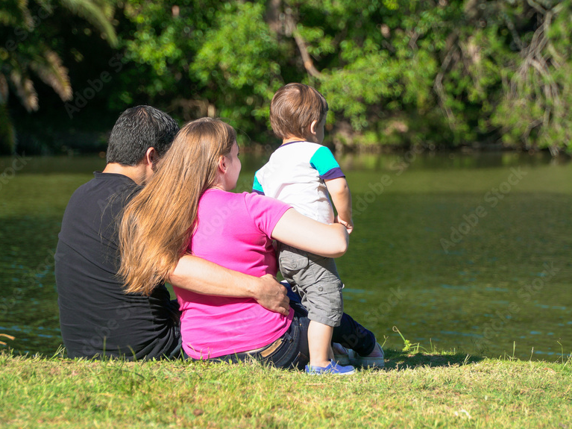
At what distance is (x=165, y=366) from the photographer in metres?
7.34

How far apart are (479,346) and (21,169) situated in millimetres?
24191

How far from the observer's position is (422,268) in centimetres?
1619

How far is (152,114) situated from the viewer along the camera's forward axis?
24.6 ft

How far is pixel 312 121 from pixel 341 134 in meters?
44.4

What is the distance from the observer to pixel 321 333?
25.4ft

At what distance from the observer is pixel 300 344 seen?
779 cm

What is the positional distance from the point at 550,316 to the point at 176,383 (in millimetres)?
6596

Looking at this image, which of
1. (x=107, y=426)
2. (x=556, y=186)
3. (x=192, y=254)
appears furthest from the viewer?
(x=556, y=186)

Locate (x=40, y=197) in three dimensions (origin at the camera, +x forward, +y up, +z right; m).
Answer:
(25.03, 0.27, -3.88)

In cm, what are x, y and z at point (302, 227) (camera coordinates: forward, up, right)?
(718, -6, 7)

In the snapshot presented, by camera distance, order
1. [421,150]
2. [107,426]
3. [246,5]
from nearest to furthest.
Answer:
[107,426]
[246,5]
[421,150]

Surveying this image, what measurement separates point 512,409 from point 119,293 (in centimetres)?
188

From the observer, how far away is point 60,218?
67.9 ft

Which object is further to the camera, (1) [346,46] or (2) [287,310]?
(1) [346,46]

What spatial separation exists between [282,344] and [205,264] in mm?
723

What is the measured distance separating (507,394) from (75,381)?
6.77ft

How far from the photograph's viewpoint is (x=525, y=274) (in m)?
15.5

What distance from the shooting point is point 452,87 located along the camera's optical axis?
49.6 meters

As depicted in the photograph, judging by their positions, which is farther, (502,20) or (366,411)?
(502,20)

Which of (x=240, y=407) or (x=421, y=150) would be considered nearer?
(x=240, y=407)

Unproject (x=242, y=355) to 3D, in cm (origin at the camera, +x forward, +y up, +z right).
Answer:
(750, -67, -21)

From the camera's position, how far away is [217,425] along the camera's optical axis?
19.9 feet
